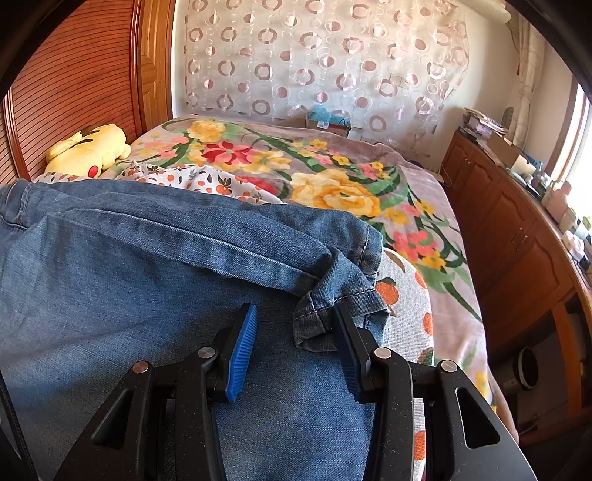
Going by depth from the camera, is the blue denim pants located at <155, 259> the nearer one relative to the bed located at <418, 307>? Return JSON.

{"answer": true}

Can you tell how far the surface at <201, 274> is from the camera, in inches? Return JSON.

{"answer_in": 4.9}

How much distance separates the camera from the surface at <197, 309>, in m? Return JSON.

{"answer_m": 0.116}

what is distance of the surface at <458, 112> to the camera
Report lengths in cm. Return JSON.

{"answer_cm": 114.6}

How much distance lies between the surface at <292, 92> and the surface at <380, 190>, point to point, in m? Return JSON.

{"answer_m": 1.193}

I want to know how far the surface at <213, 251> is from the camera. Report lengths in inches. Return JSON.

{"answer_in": 4.5}

